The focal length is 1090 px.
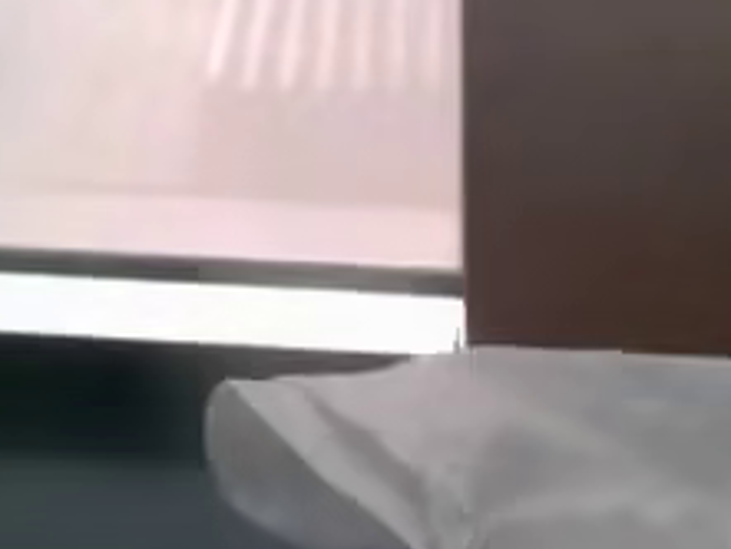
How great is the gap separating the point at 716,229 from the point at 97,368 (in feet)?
3.18

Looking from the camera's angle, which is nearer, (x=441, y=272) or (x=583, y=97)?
(x=583, y=97)

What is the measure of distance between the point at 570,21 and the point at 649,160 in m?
0.09

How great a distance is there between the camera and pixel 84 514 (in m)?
1.17

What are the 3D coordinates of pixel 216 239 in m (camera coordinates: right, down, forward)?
(-0.151, -0.034, 1.126)

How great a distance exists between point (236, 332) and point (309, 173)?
0.23 m

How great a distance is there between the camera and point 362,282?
3.950ft

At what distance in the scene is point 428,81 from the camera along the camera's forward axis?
961 millimetres

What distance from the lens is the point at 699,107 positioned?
0.44 metres

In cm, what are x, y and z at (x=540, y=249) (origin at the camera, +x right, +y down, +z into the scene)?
(6.3, -0.8, 38.9)

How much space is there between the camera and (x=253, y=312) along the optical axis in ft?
3.94

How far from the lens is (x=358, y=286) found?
1.21 meters

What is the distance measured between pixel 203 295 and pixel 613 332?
2.945 feet

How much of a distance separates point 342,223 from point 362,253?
0.161ft

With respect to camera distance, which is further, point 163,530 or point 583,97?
point 163,530

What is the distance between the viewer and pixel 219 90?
0.98 m

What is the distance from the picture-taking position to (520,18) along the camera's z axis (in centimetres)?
47.9

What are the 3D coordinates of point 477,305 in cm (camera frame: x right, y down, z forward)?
(3.9, 1.1, 37.0)

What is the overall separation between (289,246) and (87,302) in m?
0.25

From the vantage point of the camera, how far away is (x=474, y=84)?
449 millimetres
